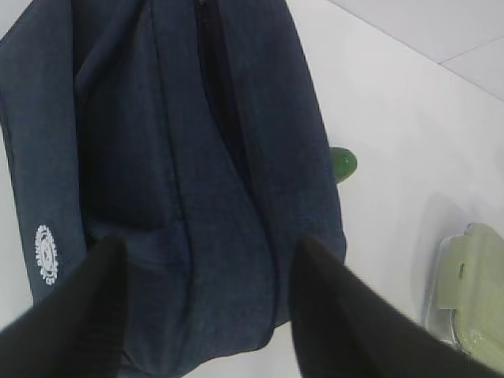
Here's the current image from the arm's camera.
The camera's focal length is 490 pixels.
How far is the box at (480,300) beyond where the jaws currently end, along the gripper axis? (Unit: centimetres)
26.2 cm.

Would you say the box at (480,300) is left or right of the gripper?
Right.

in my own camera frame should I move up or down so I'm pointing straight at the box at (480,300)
Down.

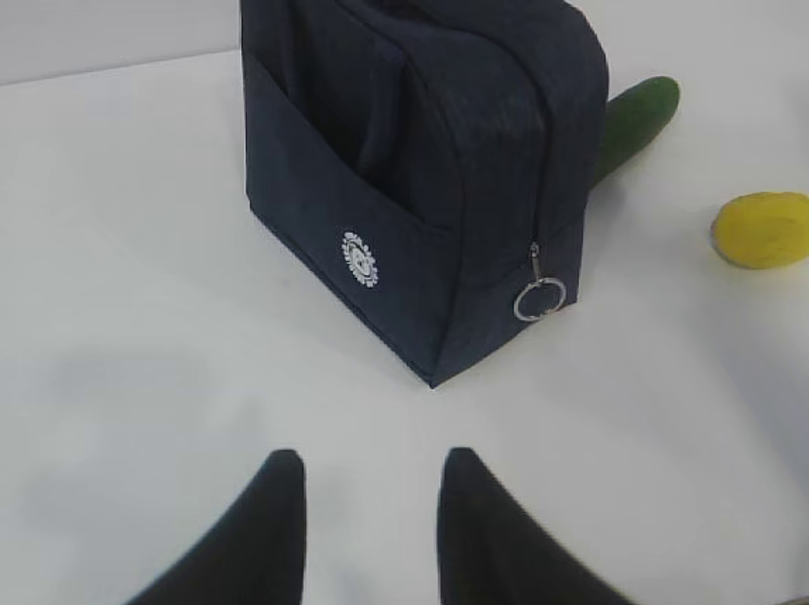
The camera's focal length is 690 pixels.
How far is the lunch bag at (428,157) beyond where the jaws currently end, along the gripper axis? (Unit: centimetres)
15.8 cm.

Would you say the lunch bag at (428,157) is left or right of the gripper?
Right.

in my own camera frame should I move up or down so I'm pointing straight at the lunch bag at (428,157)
Up.

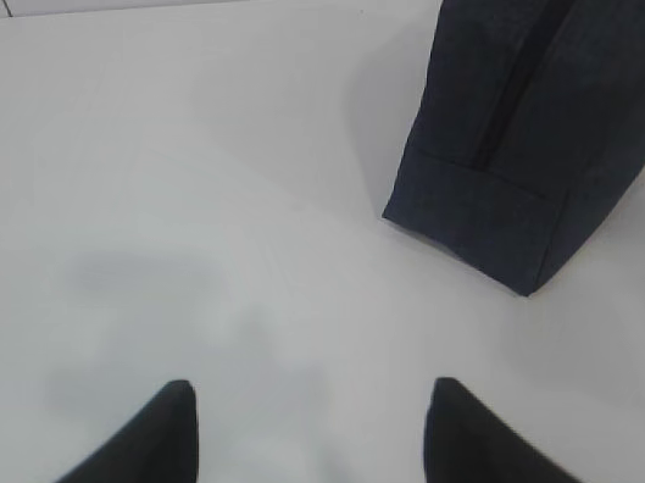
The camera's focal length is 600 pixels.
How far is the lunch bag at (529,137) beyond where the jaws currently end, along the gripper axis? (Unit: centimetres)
16.8 cm.

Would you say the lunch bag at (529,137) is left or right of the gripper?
Right.

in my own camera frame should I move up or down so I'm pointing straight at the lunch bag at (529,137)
Up.

